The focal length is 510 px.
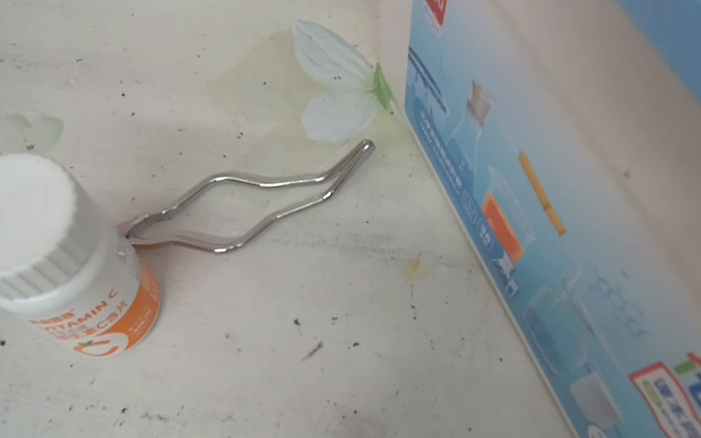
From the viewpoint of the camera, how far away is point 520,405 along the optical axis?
8.48 inches

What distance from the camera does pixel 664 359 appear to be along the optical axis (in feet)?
0.418

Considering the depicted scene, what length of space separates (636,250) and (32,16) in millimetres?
346

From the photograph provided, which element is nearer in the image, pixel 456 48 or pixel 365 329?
pixel 456 48

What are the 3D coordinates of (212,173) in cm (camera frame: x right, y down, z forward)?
(-7.1, -2.2, 26.6)

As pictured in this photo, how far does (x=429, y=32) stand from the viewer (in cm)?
19.9

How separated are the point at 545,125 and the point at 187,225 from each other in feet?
0.574

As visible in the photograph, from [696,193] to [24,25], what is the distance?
353 mm

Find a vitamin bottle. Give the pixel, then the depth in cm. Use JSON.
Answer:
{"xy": [47, 250], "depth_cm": 15.5}

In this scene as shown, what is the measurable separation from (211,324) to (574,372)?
0.497 feet

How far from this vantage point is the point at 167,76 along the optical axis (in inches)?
11.64

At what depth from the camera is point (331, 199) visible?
10.25 inches

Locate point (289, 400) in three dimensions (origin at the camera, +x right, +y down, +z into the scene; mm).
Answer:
(-26, 72, 215)

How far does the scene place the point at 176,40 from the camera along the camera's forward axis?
0.308 m

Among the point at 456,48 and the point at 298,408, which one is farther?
the point at 298,408

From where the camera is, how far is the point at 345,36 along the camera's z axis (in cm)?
31.3

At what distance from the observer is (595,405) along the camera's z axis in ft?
0.566

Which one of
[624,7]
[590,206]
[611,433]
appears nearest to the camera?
[624,7]
